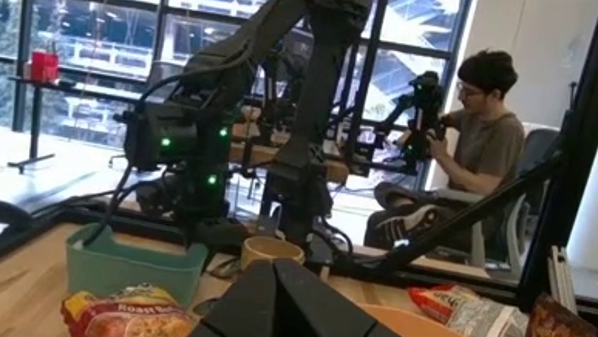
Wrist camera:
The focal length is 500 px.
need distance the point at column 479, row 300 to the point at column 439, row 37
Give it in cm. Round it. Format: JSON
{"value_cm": 390}
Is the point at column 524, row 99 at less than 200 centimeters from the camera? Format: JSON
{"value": false}
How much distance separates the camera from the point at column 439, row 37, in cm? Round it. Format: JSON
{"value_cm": 421}
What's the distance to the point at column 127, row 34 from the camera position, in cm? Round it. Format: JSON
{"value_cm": 417}
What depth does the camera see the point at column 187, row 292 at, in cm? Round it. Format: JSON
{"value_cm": 53}
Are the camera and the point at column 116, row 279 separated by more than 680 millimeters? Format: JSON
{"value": false}
